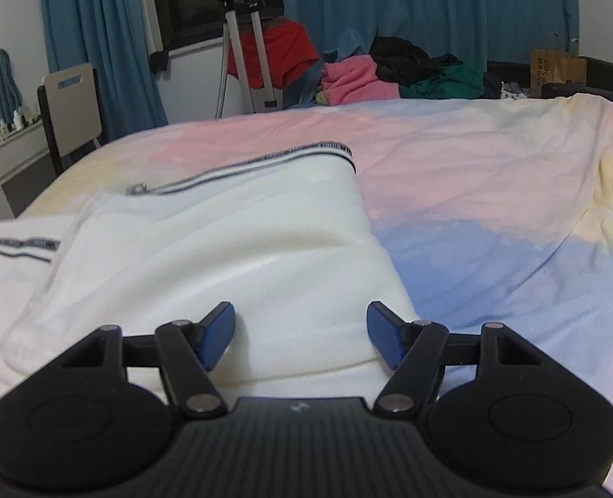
Operator: How far away does the point at (163,42) sit from the point where this was shot?
[A] 284.0cm [B] 137.9cm
Robot: B
Operator: I'd like the distance from the camera to the point at (568,119).
[A] 23.2cm [B] 8.3cm [C] 13.8cm [D] 38.8cm
Robot: D
Operator: From the camera's point of view, is the point at (483,45) more than 46cm away?
[A] Yes [B] No
Robot: A
